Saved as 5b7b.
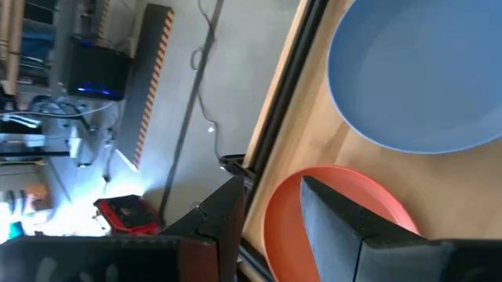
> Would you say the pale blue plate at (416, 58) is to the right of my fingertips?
Yes
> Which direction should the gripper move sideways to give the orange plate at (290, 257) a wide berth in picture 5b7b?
Left
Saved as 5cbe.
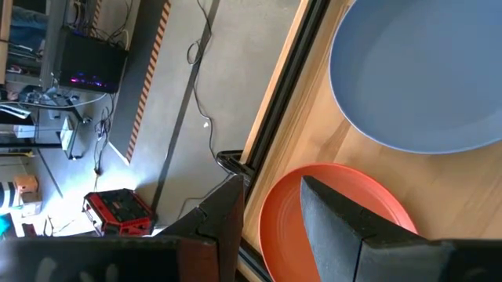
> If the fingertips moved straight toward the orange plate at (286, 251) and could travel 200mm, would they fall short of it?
Yes
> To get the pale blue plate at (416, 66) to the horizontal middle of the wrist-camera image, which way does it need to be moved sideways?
Left
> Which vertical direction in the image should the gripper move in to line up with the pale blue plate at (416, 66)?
Up
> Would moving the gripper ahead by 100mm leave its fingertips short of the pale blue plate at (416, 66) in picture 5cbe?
Yes
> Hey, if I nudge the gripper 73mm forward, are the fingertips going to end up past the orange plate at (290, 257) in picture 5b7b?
No
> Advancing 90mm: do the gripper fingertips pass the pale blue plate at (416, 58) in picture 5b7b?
No
